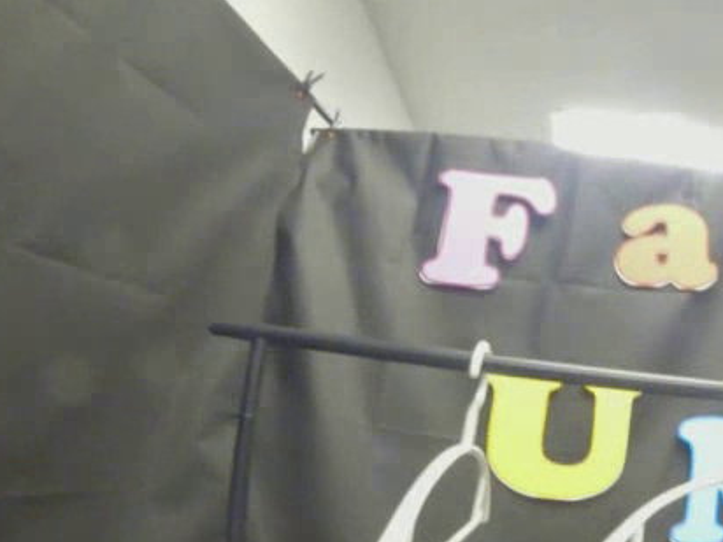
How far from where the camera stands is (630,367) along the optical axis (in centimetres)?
99.7

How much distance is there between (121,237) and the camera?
0.91m

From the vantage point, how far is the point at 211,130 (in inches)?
45.14

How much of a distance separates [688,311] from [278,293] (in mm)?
902

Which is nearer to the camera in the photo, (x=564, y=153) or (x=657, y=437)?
(x=657, y=437)

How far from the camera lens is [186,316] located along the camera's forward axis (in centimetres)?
103.4

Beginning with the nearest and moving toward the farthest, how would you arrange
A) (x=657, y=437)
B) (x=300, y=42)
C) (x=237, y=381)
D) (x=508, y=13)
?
1. (x=657, y=437)
2. (x=237, y=381)
3. (x=300, y=42)
4. (x=508, y=13)

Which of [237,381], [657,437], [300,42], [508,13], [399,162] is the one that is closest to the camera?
[657,437]

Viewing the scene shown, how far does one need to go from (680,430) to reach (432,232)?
28.68 inches

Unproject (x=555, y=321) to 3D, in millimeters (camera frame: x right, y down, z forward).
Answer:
(398, 117, 1097)

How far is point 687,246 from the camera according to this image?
1062 millimetres

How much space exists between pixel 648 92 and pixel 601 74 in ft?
0.93

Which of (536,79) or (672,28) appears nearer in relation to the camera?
(672,28)

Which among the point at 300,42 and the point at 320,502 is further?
the point at 300,42

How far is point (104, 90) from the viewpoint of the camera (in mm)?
867

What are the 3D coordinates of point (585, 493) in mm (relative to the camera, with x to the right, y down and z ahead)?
(391, 462, 881)

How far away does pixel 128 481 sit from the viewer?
82.4 centimetres

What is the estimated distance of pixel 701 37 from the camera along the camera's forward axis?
2.09 metres

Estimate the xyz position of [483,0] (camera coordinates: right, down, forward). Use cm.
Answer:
(47.5, -152.7, 242.9)

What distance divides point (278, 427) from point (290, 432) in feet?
0.10

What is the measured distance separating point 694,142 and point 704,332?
2.11 metres

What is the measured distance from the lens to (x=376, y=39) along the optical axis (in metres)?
2.63

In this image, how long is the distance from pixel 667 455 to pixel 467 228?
0.70 m
